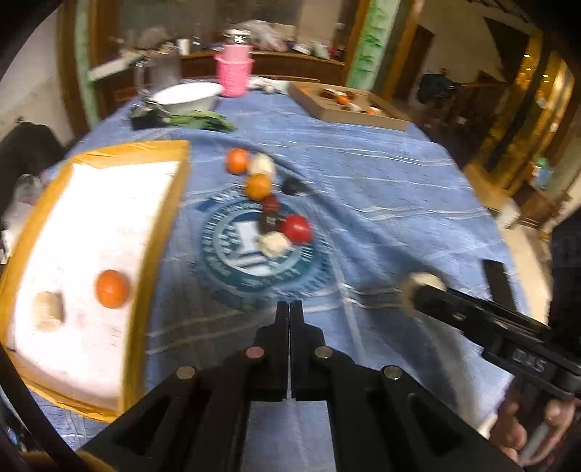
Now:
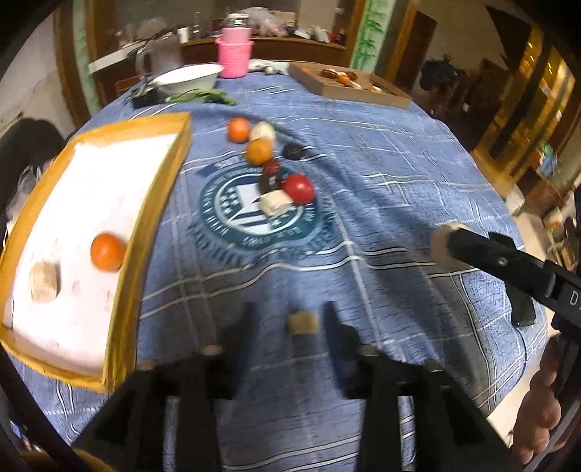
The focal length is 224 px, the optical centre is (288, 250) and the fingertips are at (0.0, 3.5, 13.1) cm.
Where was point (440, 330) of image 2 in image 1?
[427, 365]
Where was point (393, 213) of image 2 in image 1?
[388, 252]
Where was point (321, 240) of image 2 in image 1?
[319, 281]
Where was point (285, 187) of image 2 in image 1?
[283, 229]
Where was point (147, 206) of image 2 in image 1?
[151, 243]
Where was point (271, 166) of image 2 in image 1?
[270, 203]
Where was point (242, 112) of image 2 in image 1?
[241, 142]
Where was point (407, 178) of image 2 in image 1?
[403, 211]
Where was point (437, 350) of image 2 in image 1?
[423, 382]
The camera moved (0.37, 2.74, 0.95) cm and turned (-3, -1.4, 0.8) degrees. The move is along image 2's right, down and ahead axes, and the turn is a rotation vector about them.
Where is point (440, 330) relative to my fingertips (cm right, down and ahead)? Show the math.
In image 1: (427, 365)
Lens distortion: too large to triangulate
Estimated depth ~ 15.4 cm
Right of the camera ~ 13.4 cm
Down from the camera ~ 7.1 cm
From the fingertips = (right, down, depth) - fingertips = (13.4, 7.1, 15.4) - (0.0, 3.5, 13.1) = (13.4, 3.6, 2.3) cm
Between the fingers? no
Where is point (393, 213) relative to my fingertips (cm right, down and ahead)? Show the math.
In image 1: (388, 252)
Lens distortion: too large to triangulate
Estimated depth ~ 21.9 cm
Right of the camera ~ 11.2 cm
Down from the camera ~ -3.9 cm
From the fingertips = (right, down, depth) - fingertips = (11.2, -3.9, 21.9) - (0.0, 3.5, 13.1) = (11.2, -7.4, 8.8) cm
Between the fingers? no
